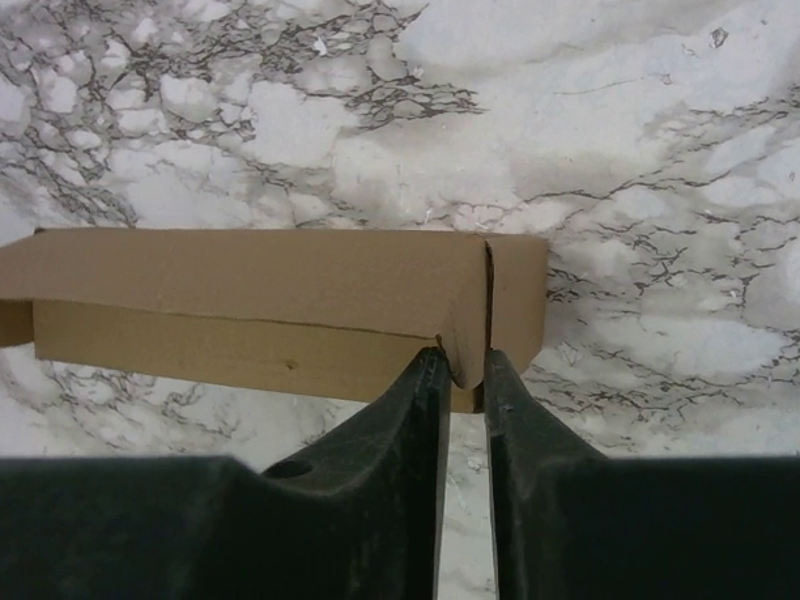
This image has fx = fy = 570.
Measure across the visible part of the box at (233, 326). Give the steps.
Actual size ≈ 5.2 cm
Edges: (231, 384), (239, 230)
Size in the image = sqrt((239 - 231)^2 + (384 - 230)^2) = 154 px
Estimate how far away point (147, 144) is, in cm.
31.1
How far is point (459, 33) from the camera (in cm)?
26.0
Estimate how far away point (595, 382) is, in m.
0.248
